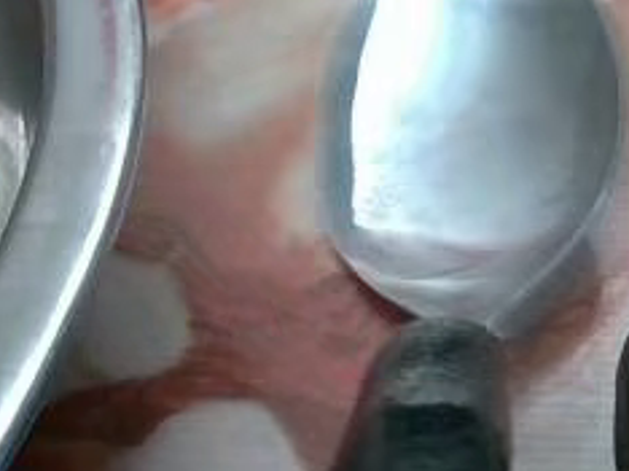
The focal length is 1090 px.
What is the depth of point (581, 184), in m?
0.142
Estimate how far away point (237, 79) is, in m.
0.166
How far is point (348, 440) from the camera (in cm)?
8.4
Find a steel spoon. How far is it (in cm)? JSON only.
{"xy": [469, 125], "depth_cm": 14.8}
